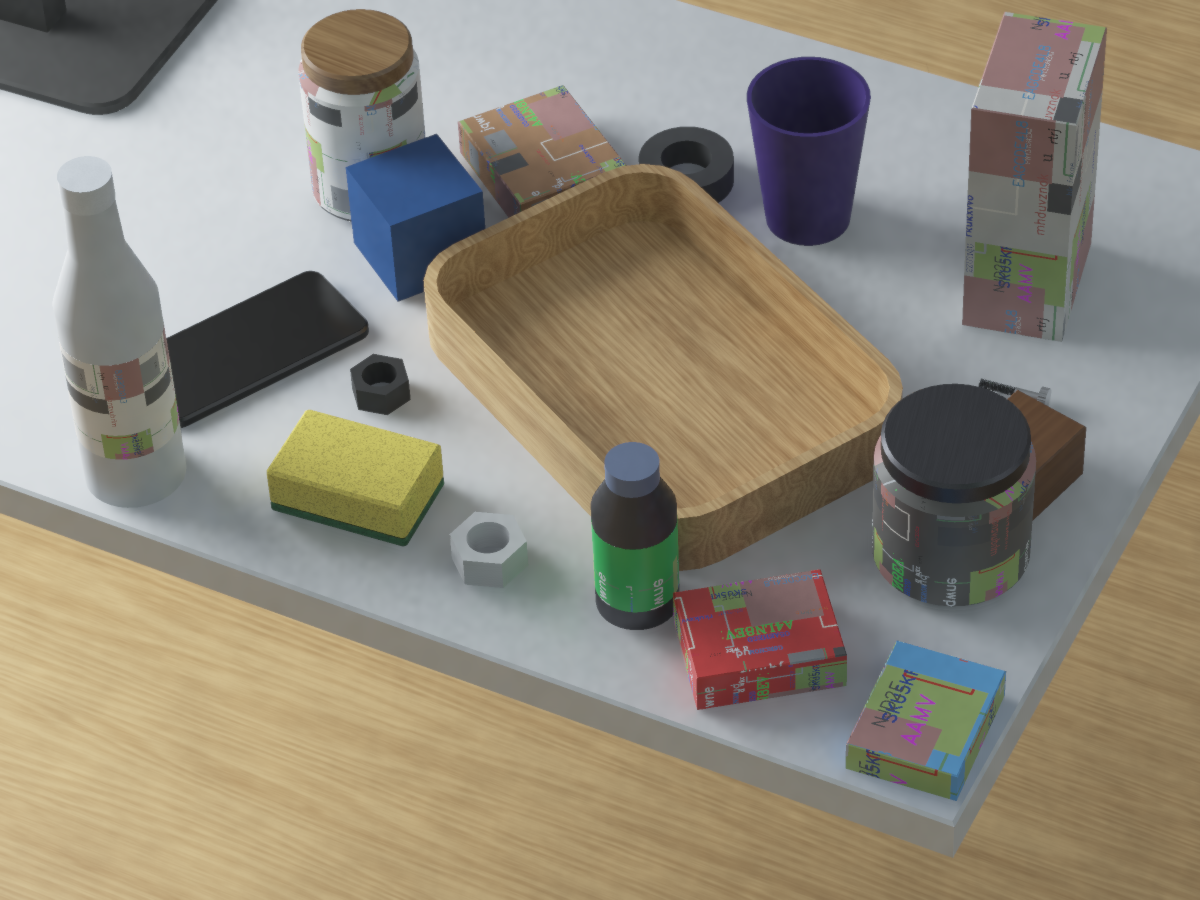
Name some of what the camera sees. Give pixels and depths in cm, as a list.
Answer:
- box [1032,175]: 223.1 cm
- bolt [1010,390]: 227.7 cm

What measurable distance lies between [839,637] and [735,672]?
62 mm

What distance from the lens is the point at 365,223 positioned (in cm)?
236.4

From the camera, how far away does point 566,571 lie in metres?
2.199

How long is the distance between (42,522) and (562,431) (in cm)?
31.6

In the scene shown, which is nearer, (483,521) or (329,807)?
(483,521)

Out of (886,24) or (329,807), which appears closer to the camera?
(329,807)

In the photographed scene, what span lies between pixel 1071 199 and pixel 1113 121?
1296mm

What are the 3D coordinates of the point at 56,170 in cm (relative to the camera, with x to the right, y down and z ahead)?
(-34.7, -17.8, 246.2)

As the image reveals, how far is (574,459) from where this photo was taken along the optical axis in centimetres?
221.2

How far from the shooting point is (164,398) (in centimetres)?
220.7

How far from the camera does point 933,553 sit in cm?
213.4

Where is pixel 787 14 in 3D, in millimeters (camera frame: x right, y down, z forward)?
(176, -410, 3633)

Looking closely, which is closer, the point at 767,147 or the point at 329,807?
the point at 767,147

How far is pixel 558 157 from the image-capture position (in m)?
2.412

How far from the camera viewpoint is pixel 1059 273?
227.8 centimetres

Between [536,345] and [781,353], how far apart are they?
0.148 metres

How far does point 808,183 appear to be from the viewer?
2.341 m
